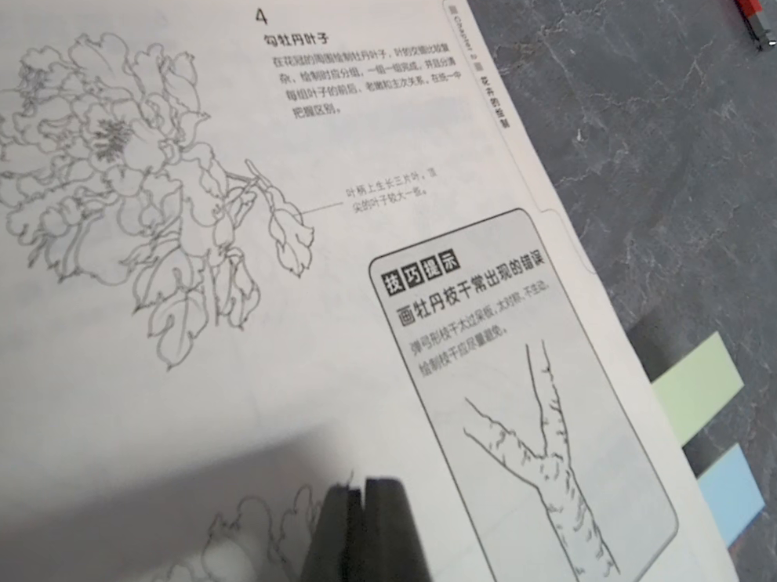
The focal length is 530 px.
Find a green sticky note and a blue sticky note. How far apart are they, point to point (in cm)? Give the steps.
Green sticky note: at (697, 387), depth: about 19.2 cm
Blue sticky note: at (728, 485), depth: about 18.1 cm
Offset across the image: about 2.9 cm
Depth offset = 19.2 - 18.1 = 1.1 cm
Straight-line distance = sqrt(offset across the image^2 + depth offset^2) = sqrt(2.9^2 + 1.1^2) = 3.1 cm
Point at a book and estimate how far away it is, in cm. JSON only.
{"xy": [85, 247], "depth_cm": 10.3}
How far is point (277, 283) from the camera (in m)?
0.118
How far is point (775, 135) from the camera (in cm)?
33.4
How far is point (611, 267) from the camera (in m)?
0.199
